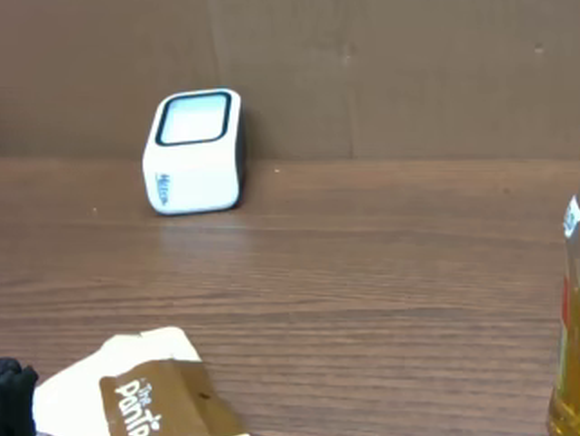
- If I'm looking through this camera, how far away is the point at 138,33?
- Looks like 26.7 in.
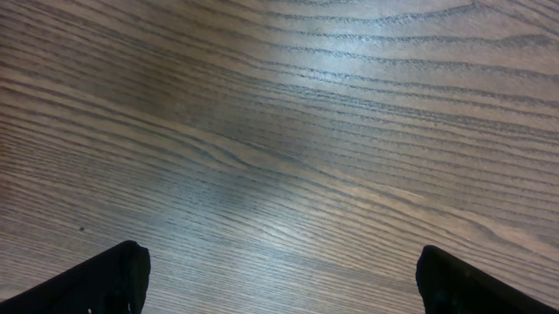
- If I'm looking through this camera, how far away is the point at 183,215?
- Looks like 7.8 in.
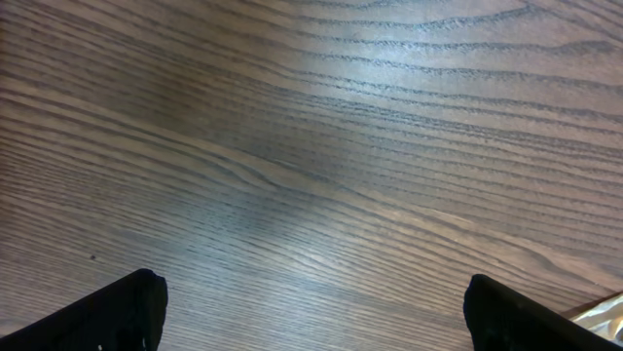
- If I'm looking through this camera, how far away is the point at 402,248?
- Looks like 8.2 in.
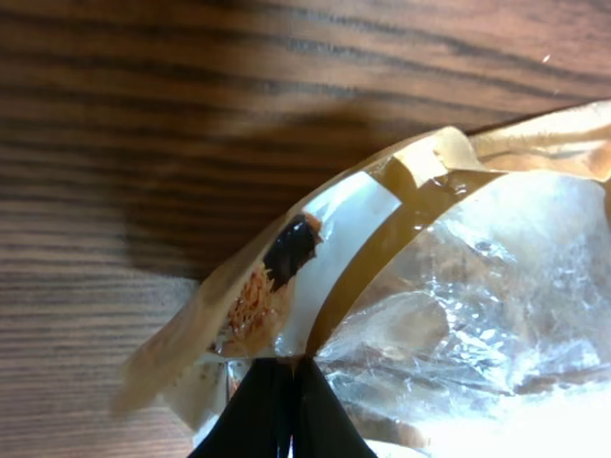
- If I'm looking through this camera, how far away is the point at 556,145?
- Looks like 3.7 in.
